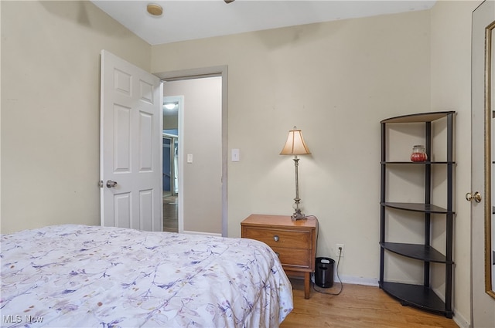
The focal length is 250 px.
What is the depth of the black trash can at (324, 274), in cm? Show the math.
Edges: (325, 257), (323, 288)
Real size ≈ 27.3 cm
Apparent size = √((325 - 323)² + (288 - 257)²) = 31 px
Depth = focal length × real size / apparent size = 250 × 27.3 / 31 = 220.2 cm
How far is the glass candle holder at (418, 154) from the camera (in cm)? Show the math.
Edges: (418, 144), (418, 162)
Real size ≈ 13.8 cm
Apparent size = 162 - 144 = 18 px
Depth = focal length × real size / apparent size = 250 × 13.8 / 18 = 191.7 cm
